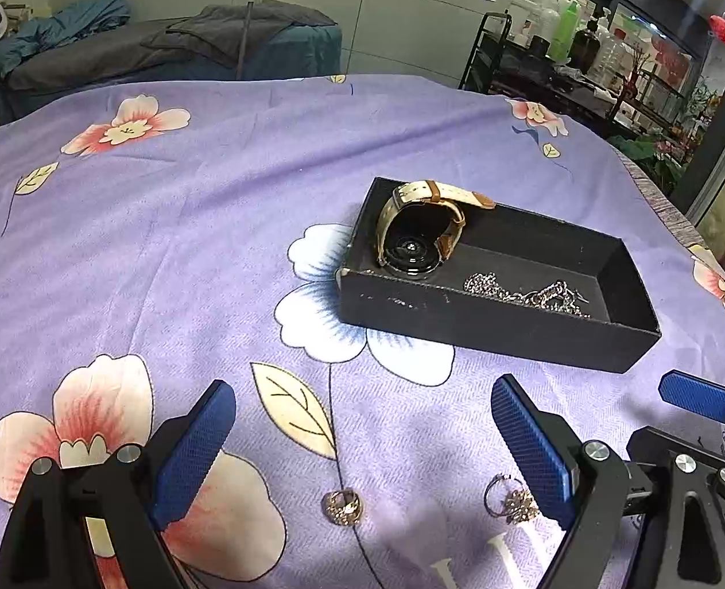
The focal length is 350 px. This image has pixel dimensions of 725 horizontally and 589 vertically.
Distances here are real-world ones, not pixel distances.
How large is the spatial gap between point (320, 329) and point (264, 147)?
0.545ft

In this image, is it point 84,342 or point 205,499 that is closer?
point 205,499

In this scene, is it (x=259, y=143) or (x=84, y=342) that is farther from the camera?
(x=259, y=143)

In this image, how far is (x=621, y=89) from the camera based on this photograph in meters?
0.582

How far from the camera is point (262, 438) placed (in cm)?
14.8

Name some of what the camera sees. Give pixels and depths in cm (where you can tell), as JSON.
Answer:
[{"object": "silver chain", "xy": [528, 292]}, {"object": "cream strap", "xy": [417, 225], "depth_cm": 24.0}, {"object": "black open box", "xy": [490, 324], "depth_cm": 17.5}, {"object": "cloth", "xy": [135, 251], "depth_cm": 20.4}]

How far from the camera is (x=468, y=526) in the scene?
0.128m

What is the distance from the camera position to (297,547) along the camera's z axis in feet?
0.382

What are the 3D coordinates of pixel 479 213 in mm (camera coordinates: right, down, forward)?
(81, -55, 229)

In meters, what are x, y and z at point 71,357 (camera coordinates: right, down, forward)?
(-0.168, 0.038, 0.150)

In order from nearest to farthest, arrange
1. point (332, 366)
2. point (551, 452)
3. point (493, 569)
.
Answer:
1. point (551, 452)
2. point (493, 569)
3. point (332, 366)

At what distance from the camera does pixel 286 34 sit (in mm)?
704

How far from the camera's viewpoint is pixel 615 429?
159 mm

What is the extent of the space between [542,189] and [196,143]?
0.349 metres

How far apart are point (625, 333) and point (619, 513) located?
0.148 metres

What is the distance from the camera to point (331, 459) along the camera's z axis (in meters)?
0.146

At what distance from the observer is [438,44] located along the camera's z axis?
1.078 metres

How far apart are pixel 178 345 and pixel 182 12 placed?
5.956 ft
